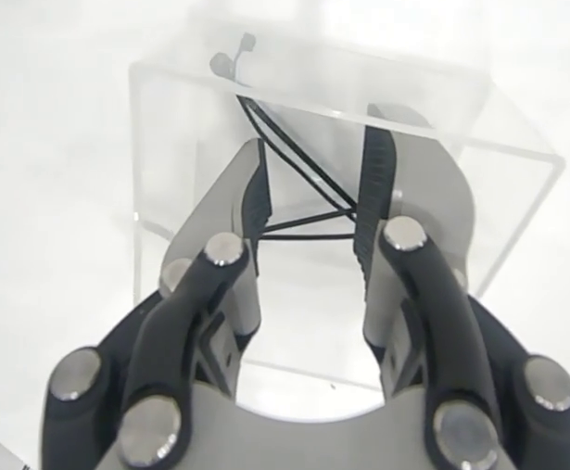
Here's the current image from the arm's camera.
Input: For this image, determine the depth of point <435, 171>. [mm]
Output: 98
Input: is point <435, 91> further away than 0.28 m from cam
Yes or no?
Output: No
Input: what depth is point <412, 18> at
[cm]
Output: 10.2
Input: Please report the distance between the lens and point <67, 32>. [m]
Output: 0.119
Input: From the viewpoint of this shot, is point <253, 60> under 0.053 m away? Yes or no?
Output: No
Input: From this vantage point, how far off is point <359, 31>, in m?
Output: 0.107
